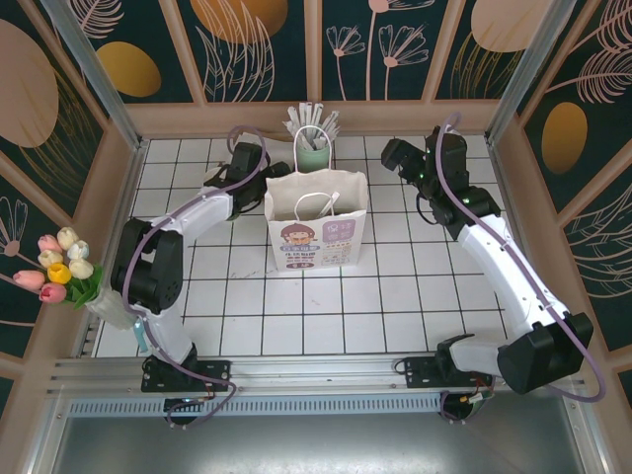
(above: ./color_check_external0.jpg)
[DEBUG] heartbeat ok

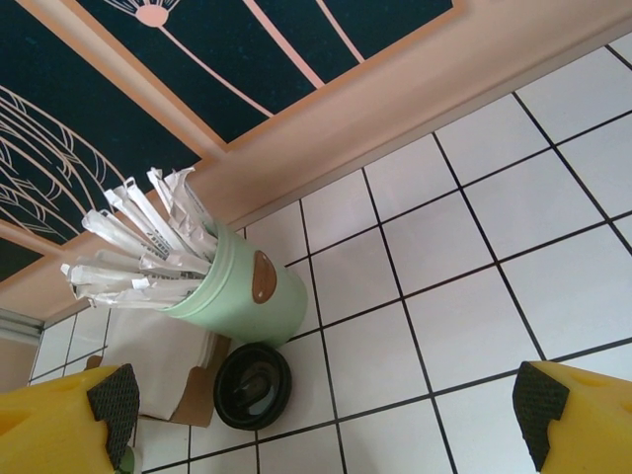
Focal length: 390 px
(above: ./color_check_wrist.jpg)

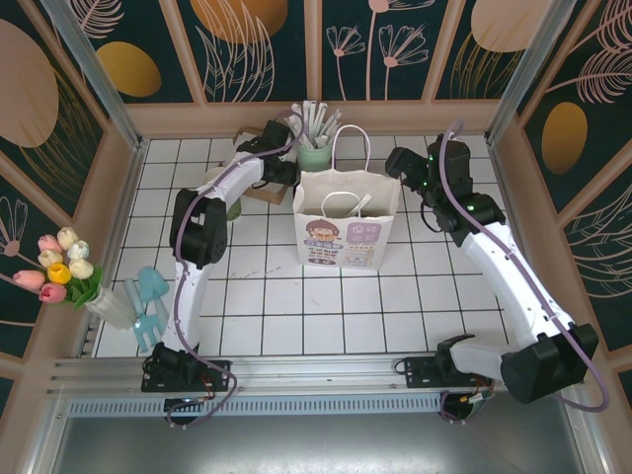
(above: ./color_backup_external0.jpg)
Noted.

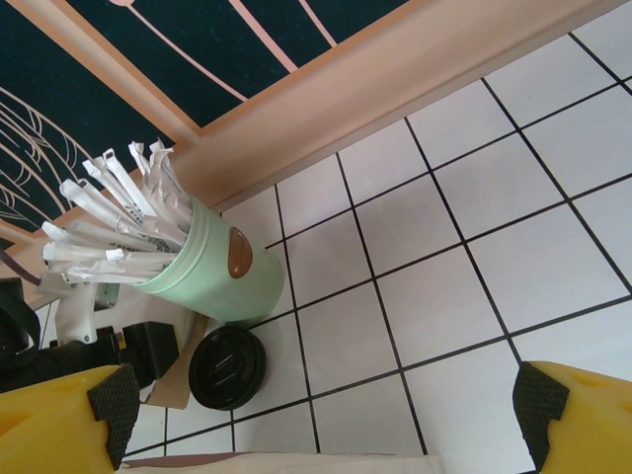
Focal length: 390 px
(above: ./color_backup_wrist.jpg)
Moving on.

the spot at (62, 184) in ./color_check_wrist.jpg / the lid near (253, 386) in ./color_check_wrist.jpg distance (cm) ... 38.1
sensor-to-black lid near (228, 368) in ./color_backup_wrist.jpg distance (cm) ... 44.1
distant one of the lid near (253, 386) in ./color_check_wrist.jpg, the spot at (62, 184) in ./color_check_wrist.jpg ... spot at (62, 184) in ./color_check_wrist.jpg
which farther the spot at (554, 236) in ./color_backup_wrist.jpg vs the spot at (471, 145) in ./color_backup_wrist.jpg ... spot at (471, 145) in ./color_backup_wrist.jpg
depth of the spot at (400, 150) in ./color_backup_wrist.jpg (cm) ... 48.1
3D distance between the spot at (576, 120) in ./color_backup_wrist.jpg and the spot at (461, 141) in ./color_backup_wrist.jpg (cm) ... 11.1
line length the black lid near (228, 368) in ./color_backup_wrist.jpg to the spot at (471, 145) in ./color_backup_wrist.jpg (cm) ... 37.2
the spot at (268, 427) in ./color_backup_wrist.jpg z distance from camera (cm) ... 40.6
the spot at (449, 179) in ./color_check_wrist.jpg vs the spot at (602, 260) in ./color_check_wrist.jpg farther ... spot at (449, 179) in ./color_check_wrist.jpg
